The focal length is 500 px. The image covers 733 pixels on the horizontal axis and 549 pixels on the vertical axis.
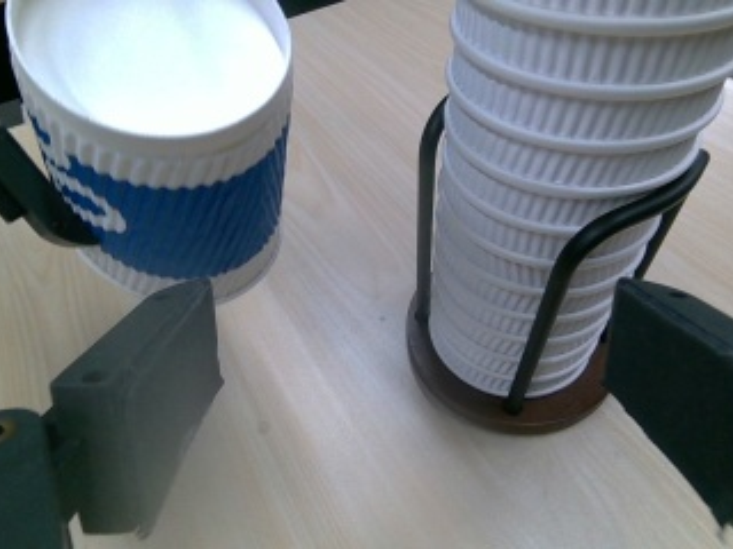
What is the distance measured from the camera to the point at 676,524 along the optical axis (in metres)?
0.20

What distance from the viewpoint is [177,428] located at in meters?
0.08

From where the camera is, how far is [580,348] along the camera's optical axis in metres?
0.20

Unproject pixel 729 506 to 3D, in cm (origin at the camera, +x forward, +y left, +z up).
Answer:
(7.0, -5.2, -3.3)

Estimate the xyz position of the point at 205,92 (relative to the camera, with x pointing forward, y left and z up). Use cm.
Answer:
(11.2, 3.7, 4.1)

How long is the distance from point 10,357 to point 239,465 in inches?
6.10

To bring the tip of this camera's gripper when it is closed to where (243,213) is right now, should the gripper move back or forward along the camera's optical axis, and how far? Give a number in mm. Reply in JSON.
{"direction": "forward", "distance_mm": 24}

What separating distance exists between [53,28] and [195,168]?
1.69 inches

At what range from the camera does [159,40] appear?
0.11 metres

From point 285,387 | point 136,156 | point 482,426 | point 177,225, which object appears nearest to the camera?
point 136,156

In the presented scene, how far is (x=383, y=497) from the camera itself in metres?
0.22

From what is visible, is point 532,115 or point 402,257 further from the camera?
point 402,257

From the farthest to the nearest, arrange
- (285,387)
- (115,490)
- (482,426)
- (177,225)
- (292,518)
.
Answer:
(285,387)
(482,426)
(292,518)
(177,225)
(115,490)

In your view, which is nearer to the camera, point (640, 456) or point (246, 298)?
point (640, 456)

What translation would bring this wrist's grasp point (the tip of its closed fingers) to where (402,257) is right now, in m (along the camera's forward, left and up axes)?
(0.193, -0.013, 0.017)

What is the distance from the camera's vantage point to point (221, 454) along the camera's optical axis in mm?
234

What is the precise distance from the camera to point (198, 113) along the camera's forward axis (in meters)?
0.11

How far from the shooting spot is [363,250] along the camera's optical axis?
31.2 cm

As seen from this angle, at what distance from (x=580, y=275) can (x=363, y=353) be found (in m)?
0.13

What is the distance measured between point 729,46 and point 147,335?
0.14 metres

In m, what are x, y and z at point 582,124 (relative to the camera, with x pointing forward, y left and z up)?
(0.124, -0.054, 0.038)

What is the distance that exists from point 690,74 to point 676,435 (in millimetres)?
85

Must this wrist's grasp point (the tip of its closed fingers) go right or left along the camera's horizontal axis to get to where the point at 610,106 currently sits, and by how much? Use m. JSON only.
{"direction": "right", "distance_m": 0.050}

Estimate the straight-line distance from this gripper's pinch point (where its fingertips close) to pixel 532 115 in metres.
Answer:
0.06

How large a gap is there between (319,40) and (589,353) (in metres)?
0.41

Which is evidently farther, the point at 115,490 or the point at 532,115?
the point at 532,115

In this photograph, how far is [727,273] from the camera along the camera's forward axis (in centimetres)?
28.3
